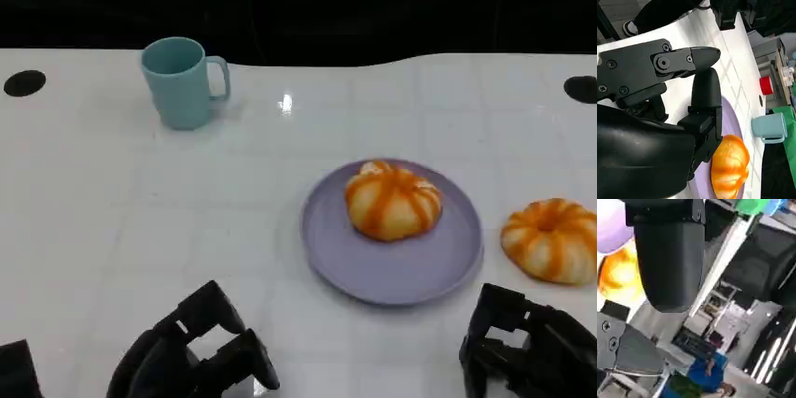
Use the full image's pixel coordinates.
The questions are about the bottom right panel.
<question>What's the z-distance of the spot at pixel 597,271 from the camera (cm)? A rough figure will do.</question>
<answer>48 cm, roughly.</answer>
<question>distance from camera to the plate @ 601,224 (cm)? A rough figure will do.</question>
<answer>I'd estimate 40 cm.</answer>
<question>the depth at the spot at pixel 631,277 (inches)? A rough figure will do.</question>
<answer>The spot at pixel 631,277 sits about 19 in away.</answer>
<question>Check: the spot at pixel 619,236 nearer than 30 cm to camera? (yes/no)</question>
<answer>no</answer>
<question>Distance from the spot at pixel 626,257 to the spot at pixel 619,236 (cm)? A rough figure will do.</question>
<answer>Roughly 5 cm in a straight line.</answer>
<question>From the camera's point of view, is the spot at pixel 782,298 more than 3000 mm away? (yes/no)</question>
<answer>no</answer>
